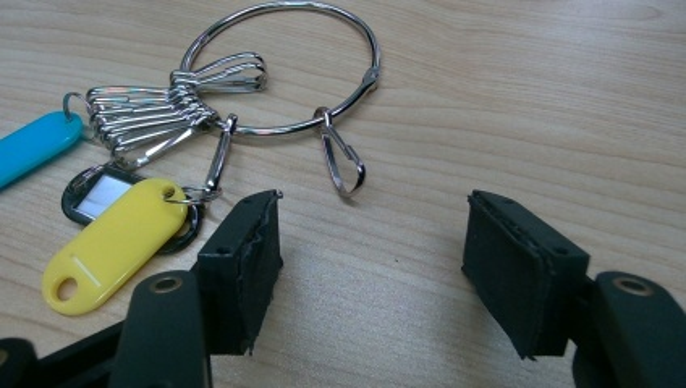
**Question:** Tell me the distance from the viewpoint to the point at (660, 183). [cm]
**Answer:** 12.1

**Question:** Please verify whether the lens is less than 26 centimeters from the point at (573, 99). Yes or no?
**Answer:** Yes

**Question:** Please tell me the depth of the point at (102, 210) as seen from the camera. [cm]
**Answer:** 11.2

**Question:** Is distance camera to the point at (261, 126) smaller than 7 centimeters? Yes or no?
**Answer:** No

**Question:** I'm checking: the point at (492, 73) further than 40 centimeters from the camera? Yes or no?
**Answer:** No

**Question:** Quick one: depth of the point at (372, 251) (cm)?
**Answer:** 11.0

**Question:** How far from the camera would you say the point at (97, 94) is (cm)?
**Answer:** 12.9

